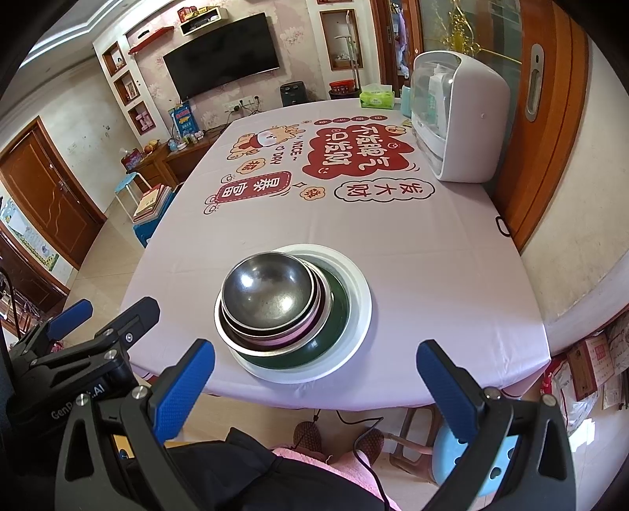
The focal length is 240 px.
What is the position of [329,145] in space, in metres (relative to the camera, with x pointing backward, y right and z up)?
(-0.630, 0.039, 0.364)

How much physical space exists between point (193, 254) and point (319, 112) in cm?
74.8

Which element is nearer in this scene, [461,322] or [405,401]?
[405,401]

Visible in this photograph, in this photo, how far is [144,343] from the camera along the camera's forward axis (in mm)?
369

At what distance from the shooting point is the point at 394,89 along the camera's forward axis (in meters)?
1.285

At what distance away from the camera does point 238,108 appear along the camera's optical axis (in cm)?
191.4

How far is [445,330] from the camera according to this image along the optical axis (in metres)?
0.298

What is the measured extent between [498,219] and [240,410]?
3.881ft

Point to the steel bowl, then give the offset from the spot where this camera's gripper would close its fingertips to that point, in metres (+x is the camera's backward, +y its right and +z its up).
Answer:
(267,294), offset (-0.143, -0.057, 0.010)

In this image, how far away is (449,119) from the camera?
32.3cm

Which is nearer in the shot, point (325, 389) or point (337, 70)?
point (325, 389)

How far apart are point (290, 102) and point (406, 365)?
2132 millimetres

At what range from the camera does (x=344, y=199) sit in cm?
48.3

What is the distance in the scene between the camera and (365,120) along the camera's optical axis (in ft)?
2.324

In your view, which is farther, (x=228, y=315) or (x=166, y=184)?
(x=166, y=184)

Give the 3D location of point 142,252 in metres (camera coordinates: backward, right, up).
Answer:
(-1.750, -1.553, 0.169)

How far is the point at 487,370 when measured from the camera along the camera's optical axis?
0.819 feet

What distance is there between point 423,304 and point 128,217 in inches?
124.71
